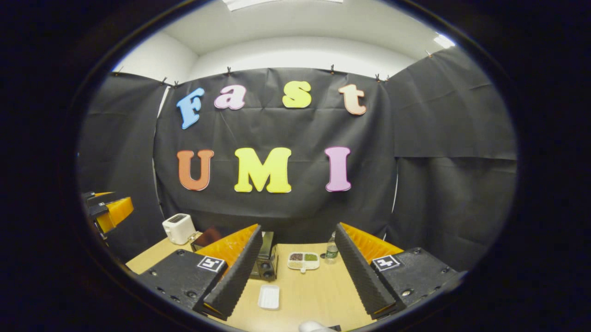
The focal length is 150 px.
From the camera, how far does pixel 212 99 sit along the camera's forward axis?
0.834 m

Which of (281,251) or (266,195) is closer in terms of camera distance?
(281,251)

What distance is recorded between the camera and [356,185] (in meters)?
0.874

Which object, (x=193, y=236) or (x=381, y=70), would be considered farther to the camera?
(x=381, y=70)

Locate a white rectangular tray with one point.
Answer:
(268, 296)

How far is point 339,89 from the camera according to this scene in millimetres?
868

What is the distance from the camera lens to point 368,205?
87.3 centimetres

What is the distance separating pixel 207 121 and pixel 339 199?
104.1 cm

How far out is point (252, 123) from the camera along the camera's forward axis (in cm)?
85.3

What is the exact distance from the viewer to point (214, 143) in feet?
2.750

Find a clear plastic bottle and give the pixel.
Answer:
(331, 248)

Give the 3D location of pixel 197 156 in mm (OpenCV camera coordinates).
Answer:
(-653, -93, 830)

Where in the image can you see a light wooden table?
[318,295]

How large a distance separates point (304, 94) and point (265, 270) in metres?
1.093

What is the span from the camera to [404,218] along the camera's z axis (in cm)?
71.8

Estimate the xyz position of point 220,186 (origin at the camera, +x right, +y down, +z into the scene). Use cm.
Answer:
(-48.0, 12.9, 84.5)

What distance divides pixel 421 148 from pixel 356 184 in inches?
19.10

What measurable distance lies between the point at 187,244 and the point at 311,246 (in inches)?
30.35

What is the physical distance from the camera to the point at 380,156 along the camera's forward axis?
2.845 feet
